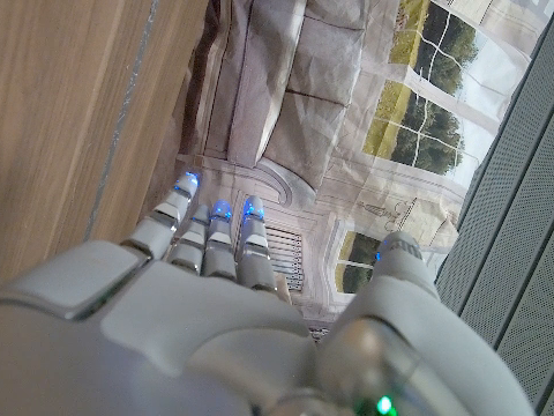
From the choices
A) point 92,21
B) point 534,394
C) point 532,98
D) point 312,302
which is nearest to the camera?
point 92,21

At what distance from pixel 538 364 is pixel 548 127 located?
100.0 cm

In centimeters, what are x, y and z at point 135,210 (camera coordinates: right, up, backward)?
(-31.5, -0.6, -53.7)

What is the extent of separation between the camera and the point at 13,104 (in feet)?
0.54

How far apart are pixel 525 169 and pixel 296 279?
1.43 metres

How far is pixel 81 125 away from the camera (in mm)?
252

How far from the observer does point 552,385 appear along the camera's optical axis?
1037 mm

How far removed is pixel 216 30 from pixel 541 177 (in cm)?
157.4

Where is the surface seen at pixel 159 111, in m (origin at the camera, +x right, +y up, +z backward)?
(-0.232, 0.175, -0.487)

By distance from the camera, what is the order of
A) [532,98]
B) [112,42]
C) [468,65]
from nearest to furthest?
[112,42]
[468,65]
[532,98]

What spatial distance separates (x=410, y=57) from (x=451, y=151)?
0.768ft

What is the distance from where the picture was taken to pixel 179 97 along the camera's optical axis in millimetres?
570

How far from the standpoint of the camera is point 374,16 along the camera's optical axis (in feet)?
2.10

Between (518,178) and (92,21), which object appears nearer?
(92,21)

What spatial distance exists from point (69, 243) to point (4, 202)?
0.14 metres

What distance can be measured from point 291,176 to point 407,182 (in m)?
0.27

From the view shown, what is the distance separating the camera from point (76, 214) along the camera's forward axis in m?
0.30

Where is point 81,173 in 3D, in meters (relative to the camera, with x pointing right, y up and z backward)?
(-0.233, 0.037, -0.281)

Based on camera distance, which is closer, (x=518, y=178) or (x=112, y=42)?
(x=112, y=42)

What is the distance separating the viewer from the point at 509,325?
1215mm

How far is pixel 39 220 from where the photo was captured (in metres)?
0.23

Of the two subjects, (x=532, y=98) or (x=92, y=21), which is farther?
(x=532, y=98)

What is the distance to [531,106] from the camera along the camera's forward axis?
1.41 meters
